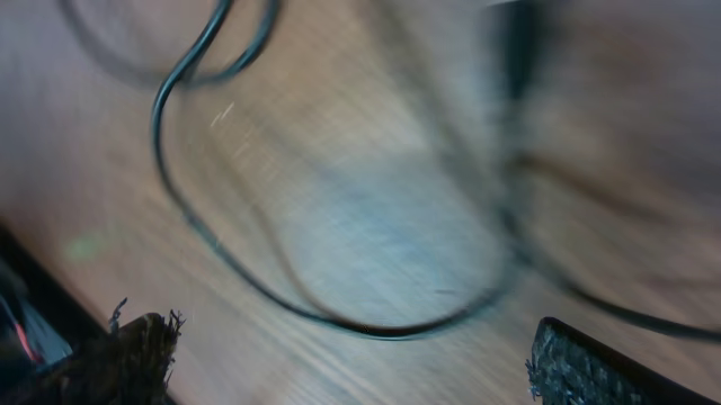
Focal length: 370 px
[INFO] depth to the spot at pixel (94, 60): 213 mm.
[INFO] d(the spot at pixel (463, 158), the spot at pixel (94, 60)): 220 mm.
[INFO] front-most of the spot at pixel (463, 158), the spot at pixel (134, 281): The spot at pixel (463, 158).
